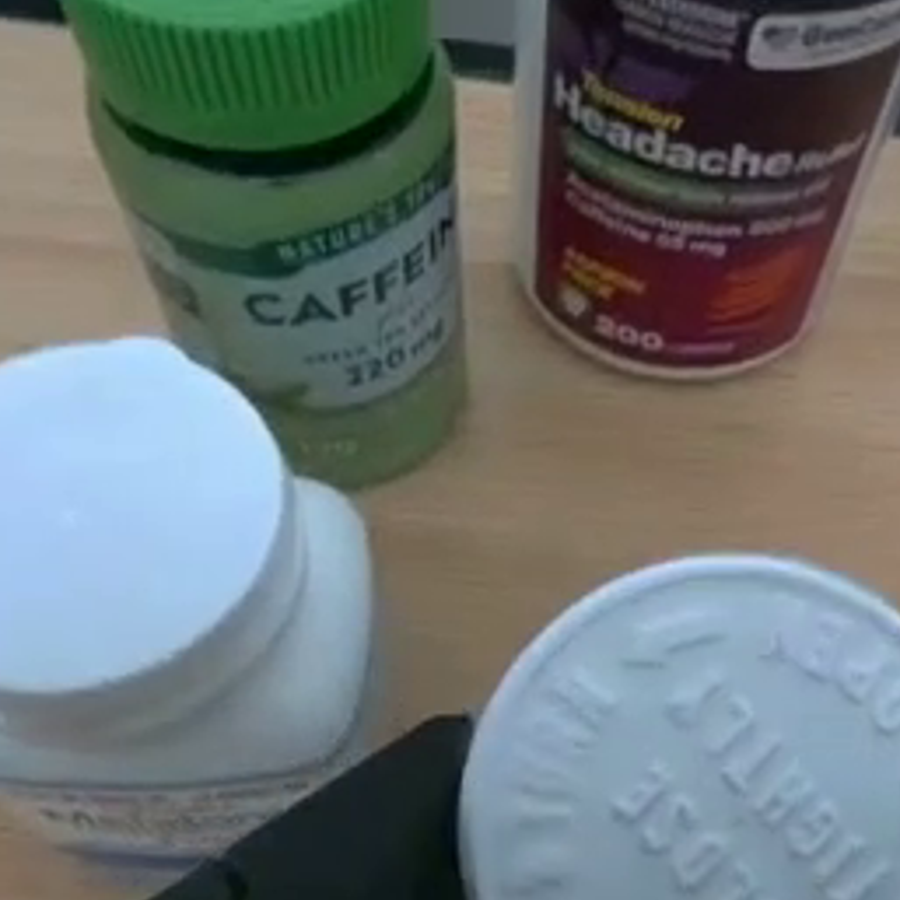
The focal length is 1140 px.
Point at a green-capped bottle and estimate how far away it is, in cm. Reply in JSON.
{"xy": [267, 169], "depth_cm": 14.0}
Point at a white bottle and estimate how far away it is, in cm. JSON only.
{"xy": [733, 856], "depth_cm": 9.0}
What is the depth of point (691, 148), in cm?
17.0
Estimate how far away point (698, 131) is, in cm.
16.7
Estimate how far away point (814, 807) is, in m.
0.09
